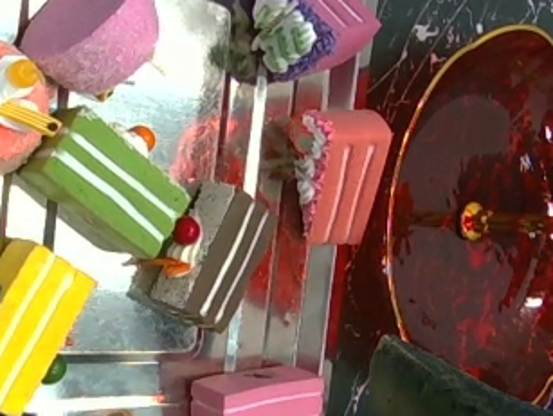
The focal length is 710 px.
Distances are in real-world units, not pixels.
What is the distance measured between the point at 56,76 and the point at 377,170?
0.167m

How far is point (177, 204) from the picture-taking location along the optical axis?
0.304m

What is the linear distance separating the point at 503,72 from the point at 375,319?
0.568ft

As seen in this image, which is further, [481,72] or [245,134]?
[481,72]

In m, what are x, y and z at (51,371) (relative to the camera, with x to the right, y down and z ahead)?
(-0.093, 0.068, 0.281)

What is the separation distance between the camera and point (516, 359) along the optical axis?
49.7 centimetres

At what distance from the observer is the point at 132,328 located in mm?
325

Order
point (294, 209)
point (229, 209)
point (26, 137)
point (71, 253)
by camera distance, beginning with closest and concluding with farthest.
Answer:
point (26, 137) < point (71, 253) < point (229, 209) < point (294, 209)

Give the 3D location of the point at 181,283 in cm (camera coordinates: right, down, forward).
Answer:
(-4.3, 3.4, 31.6)

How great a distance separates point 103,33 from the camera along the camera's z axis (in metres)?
0.253

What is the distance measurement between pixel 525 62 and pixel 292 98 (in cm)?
17.0

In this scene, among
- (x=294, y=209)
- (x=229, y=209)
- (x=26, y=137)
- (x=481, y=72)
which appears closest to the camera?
(x=26, y=137)

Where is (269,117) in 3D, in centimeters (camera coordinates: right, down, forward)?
(-0.5, -4.6, 37.1)

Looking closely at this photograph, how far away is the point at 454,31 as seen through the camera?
0.466 m

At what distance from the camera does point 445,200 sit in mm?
466

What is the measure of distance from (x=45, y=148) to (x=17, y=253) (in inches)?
1.70

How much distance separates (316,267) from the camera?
39.4cm

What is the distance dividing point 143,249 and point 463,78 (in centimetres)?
24.6

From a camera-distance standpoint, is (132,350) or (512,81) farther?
(512,81)

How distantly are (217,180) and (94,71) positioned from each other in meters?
0.105

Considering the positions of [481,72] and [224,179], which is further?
[481,72]

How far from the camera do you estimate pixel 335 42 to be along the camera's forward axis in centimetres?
33.6

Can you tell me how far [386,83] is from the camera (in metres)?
0.429
